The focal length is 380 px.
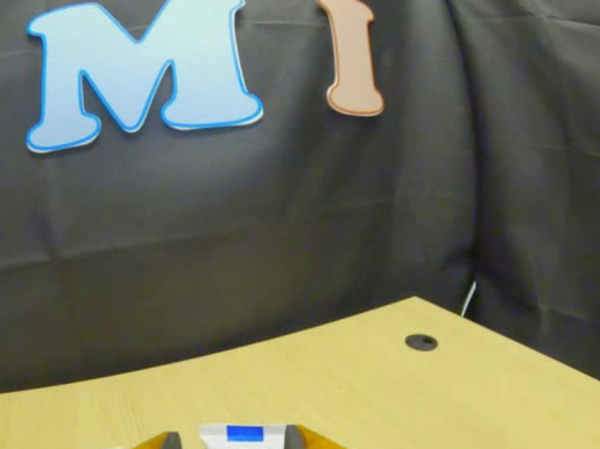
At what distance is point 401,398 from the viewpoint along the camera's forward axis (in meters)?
0.439

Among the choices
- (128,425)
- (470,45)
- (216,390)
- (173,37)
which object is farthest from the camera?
(470,45)

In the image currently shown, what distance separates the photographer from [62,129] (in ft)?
1.691

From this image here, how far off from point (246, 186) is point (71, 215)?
1.046ft

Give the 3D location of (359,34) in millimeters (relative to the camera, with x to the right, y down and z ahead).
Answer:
(164, -523, 786)

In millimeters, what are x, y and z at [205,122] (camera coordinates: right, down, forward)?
(-161, -214, 637)

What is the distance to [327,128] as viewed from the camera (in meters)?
0.780

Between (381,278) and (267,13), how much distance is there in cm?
73.3

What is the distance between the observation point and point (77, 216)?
533 millimetres

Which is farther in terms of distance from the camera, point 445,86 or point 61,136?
point 445,86

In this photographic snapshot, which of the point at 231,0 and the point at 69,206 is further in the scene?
the point at 231,0

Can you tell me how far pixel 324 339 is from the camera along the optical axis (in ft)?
2.011

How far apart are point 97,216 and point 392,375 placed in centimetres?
54.8

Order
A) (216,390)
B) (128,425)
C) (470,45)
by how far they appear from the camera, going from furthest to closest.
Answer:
(470,45), (216,390), (128,425)

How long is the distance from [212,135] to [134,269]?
1.008 feet

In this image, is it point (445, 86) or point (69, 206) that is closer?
point (69, 206)

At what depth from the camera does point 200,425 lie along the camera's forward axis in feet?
1.254

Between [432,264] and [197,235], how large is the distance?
0.643 metres

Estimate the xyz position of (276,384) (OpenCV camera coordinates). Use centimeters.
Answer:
(-2.6, 25.4, 47.9)

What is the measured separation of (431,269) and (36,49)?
107.1 cm

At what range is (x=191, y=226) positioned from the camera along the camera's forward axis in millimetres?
640

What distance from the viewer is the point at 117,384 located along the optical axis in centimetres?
45.4

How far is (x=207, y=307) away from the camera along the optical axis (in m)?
0.656
